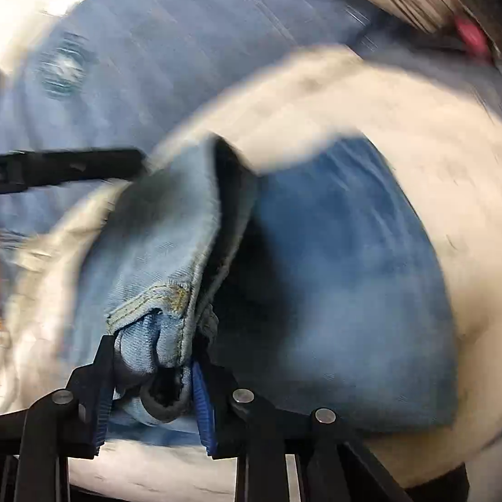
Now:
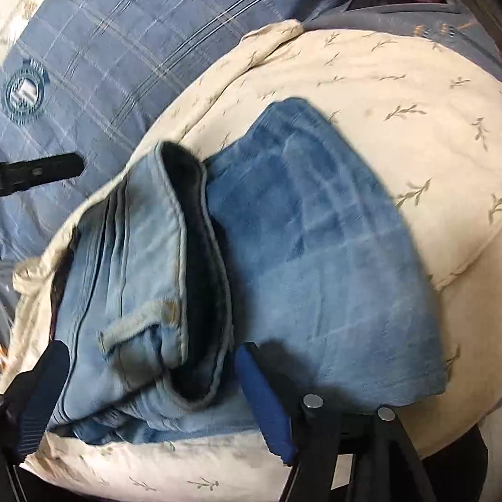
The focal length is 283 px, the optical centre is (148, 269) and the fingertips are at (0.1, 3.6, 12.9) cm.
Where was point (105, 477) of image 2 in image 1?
[101, 473]
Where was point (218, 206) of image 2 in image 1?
[271, 222]
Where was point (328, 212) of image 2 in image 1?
[382, 255]
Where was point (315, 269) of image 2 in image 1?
[361, 303]
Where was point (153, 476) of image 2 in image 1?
[156, 477]
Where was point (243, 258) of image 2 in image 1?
[289, 278]
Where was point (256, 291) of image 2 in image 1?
[298, 311]
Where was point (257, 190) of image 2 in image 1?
[315, 218]
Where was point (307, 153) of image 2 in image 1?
[369, 193]
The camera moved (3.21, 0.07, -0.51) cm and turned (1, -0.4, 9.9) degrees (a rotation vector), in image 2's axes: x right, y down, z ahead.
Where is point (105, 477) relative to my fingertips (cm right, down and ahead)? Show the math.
In image 1: (101, 473)
Lens distortion: too large to triangulate
Depth by eye ~ 20.4 cm
Right of the camera ~ -3.9 cm
Down from the camera ~ 18.9 cm
Offset = (right, down, depth) - fingertips = (-3.9, 18.9, 20.4) - (0.1, 3.6, 12.9) = (-4.0, 15.3, 7.5) cm
If I closed now, would that point be between the fingertips? no
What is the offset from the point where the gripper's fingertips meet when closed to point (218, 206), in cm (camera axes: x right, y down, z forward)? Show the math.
In image 1: (271, 222)
Lens distortion: too large to triangulate
Depth by eye ~ 16.9 cm
Right of the camera ~ 4.4 cm
Down from the camera ~ -3.9 cm
Offset = (right, down, depth) - fingertips = (4.4, -3.9, 16.9) - (0.1, 3.6, 12.9) = (4.3, -7.5, 4.0) cm
If I closed now, would that point be between the fingertips? no
